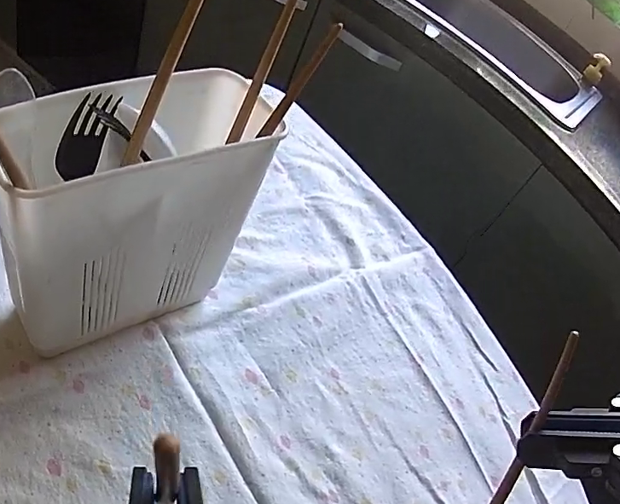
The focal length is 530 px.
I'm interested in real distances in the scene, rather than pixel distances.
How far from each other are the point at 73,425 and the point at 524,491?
35.6cm

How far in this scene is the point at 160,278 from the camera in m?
0.300

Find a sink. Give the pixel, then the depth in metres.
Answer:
(491, 27), 0.999 metres

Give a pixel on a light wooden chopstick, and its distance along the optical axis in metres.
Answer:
[166,452], 0.119 metres

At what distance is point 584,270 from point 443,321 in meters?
0.354

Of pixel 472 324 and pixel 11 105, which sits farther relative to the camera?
pixel 472 324

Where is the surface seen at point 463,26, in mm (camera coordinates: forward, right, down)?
(1029, 353, -486)

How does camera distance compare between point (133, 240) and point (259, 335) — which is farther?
point (259, 335)

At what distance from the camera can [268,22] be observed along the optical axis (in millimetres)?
853

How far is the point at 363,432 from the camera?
0.355m

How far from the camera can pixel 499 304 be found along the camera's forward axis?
795 millimetres

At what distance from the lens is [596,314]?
0.681 metres

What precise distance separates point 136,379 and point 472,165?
1.934ft

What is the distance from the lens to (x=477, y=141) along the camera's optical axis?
715mm

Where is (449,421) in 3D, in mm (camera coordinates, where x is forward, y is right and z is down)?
(391, 116, 126)

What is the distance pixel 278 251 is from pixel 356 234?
0.276 feet

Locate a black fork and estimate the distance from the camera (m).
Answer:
(85, 136), 0.247 m

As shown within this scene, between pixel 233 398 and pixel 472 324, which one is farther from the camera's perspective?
pixel 472 324

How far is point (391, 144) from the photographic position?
81.4 cm

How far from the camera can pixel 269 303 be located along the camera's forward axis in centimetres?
39.1

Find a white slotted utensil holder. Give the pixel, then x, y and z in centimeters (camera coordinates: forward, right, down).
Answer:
[141, 233], at (25.1, -8.2, -1.0)
